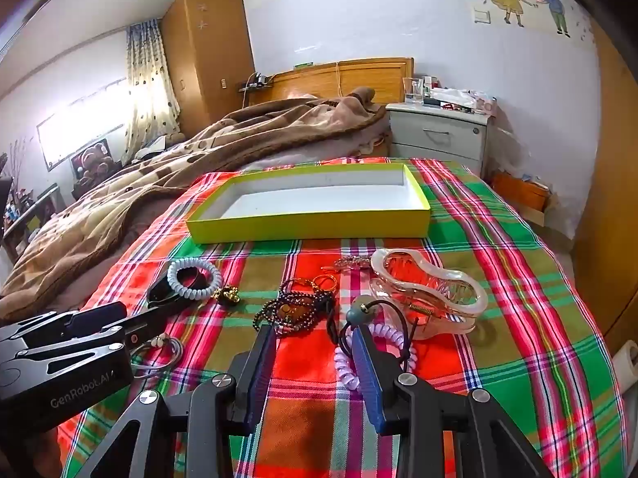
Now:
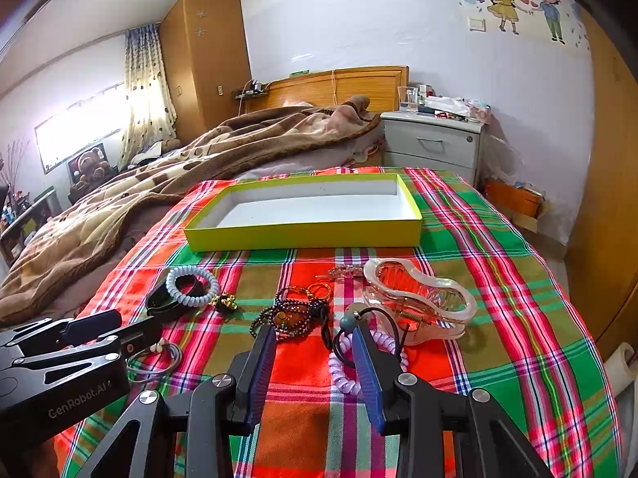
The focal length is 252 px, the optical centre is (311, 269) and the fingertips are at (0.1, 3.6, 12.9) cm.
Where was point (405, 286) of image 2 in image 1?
[413, 278]
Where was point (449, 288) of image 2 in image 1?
[459, 280]
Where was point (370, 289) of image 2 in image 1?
[377, 281]
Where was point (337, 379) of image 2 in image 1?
[343, 375]
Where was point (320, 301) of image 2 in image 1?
[325, 293]
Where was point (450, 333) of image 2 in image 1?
[460, 327]
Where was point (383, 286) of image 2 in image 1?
[391, 278]
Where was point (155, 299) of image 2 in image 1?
[157, 292]
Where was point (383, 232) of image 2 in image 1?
[391, 222]
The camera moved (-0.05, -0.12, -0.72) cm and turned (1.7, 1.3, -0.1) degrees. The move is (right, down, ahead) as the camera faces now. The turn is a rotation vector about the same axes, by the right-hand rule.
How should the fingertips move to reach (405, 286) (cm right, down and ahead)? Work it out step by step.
In image 1: (413, 278)
Lens distortion: small
Without the rotation = (413, 278) rotated by (-1.7, -1.3, 0.1) degrees = (407, 286)
Shift in x = 407 − 405 = 2 px, too small to triangulate
Estimated depth ≈ 18.2 cm
Right of the camera ≈ 7.1 cm
Down from the camera ≈ 1.3 cm
Offset = (right, down, depth) − fingertips = (7.1, 1.3, 18.2) − (0.1, 3.6, 12.9) = (7.0, -2.3, 5.3) cm
Would the fingertips close on that exact spot? no
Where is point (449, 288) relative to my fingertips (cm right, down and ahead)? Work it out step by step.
In image 1: (459, 280)
Lens distortion: too large to triangulate
Estimated depth ≈ 16.5 cm
Right of the camera ≈ 10.1 cm
Down from the camera ≈ 1.4 cm
Offset = (right, down, depth) − fingertips = (10.1, 1.4, 16.5) − (0.1, 3.6, 12.9) = (10.0, -2.2, 3.6) cm
Would the fingertips close on that exact spot? no
